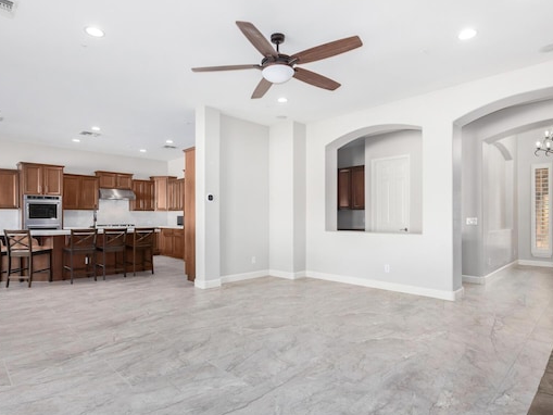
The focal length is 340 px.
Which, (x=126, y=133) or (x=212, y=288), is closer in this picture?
(x=212, y=288)

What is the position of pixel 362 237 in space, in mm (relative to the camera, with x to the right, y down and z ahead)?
(1467, 516, 5922)

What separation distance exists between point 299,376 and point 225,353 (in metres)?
0.74

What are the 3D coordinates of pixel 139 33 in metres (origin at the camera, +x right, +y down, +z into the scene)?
(-1.36, -1.73, 3.31)

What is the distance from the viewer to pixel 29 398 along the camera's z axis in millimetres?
2189

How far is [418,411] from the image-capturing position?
7.09 feet

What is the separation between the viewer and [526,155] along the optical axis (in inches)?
336

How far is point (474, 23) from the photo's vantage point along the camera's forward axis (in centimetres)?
327

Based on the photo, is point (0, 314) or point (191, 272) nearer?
point (0, 314)

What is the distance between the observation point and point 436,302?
4765 mm

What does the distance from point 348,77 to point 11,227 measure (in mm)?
8401

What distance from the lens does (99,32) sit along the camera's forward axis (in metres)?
3.27

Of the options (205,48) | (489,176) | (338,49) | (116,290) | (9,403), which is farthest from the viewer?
(489,176)

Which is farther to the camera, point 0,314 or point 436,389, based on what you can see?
point 0,314

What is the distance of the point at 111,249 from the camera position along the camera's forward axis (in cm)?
624

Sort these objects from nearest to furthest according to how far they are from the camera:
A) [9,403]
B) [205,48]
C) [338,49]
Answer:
1. [9,403]
2. [338,49]
3. [205,48]

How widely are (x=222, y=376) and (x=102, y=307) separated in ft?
8.62

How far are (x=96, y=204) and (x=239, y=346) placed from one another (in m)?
7.54

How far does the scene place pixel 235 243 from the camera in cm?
619

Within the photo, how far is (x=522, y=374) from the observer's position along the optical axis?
2675 mm

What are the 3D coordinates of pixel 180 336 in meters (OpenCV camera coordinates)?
(-0.97, 1.30, 3.38)

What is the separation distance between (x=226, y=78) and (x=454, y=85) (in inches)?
124

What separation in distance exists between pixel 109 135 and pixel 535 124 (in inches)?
316
